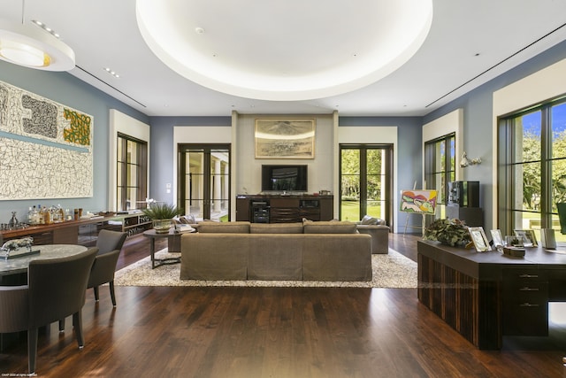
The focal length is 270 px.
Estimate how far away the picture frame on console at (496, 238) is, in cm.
287.5
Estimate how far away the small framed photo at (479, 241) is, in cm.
278.1
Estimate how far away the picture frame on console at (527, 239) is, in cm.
296.5
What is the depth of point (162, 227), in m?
4.598
